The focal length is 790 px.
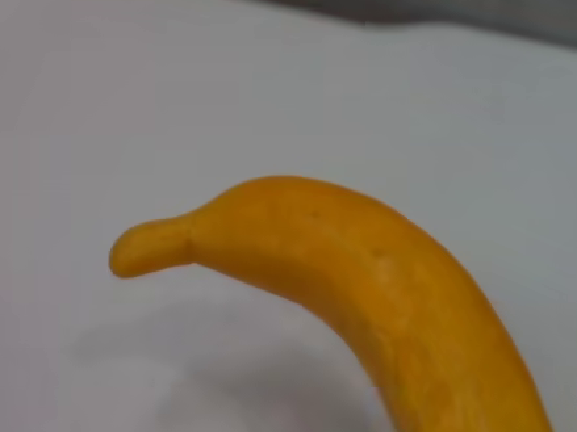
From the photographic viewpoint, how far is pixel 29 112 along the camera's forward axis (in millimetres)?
431

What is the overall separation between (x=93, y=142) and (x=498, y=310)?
21.8 cm

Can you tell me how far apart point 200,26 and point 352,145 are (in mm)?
147

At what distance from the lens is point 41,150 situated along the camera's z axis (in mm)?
407

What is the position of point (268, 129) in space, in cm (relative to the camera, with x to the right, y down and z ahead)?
(-1.0, -4.5, 41.6)

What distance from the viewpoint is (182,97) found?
0.438m

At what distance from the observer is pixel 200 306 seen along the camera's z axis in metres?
0.330

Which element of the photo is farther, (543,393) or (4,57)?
(4,57)

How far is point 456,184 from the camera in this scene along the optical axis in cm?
38.2

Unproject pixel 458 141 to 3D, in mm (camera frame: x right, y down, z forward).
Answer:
(87, -39, 406)

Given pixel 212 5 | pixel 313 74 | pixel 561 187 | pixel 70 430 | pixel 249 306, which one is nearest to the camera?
pixel 70 430

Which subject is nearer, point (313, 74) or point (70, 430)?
point (70, 430)

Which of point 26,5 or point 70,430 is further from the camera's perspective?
point 26,5

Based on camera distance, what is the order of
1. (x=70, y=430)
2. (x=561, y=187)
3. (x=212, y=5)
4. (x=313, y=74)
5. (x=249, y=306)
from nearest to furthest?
(x=70, y=430) < (x=249, y=306) < (x=561, y=187) < (x=313, y=74) < (x=212, y=5)

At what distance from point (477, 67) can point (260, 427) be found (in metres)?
0.262

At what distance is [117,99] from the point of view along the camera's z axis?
43.8cm

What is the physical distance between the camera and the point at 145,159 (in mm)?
400

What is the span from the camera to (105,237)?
1.185 ft

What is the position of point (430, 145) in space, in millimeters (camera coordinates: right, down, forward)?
(73, -36, 404)

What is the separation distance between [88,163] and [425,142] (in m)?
0.169

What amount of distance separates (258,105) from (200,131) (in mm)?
37

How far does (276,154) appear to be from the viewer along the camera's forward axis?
401 mm

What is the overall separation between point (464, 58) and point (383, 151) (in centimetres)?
10.3
